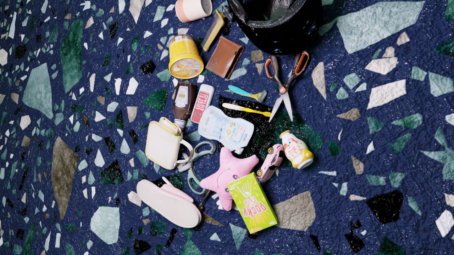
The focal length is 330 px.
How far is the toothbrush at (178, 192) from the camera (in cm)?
111.7
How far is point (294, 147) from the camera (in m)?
0.859
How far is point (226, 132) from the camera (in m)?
1.018
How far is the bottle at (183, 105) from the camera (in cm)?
114.0
